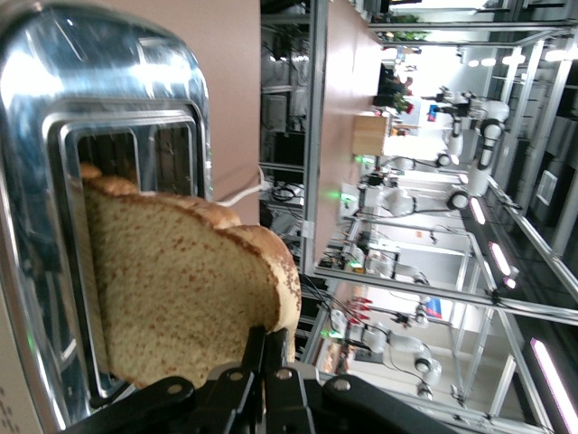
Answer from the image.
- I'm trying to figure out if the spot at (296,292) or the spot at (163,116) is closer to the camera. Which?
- the spot at (296,292)
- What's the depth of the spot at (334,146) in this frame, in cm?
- 174.4 cm
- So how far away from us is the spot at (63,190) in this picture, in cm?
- 15.1 cm
